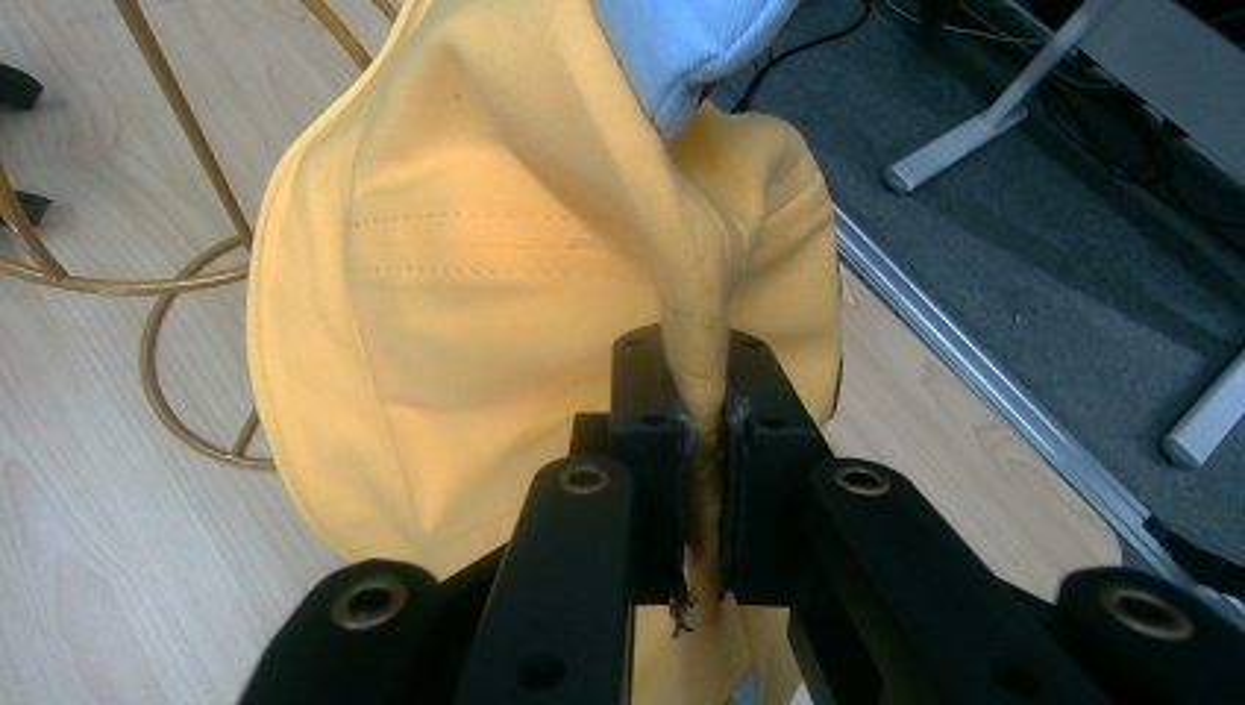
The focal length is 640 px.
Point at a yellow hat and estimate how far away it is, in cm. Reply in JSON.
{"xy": [491, 227], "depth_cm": 13.5}
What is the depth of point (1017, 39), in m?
1.656
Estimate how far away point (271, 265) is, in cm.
17.8
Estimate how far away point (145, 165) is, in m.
0.403
